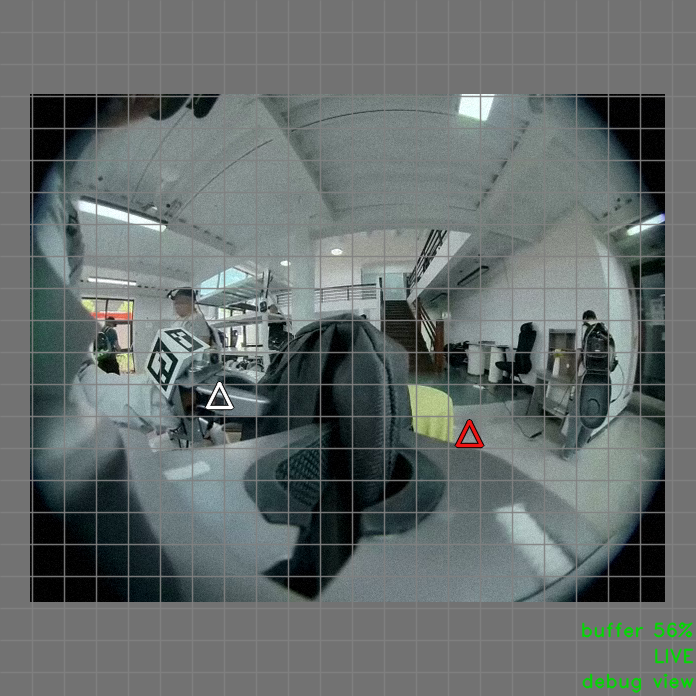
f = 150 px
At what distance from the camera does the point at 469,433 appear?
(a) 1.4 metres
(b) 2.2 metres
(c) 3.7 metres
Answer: (a) 1.4 metres
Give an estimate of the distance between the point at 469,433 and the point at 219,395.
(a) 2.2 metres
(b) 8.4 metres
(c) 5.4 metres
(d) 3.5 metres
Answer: (a) 2.2 metres
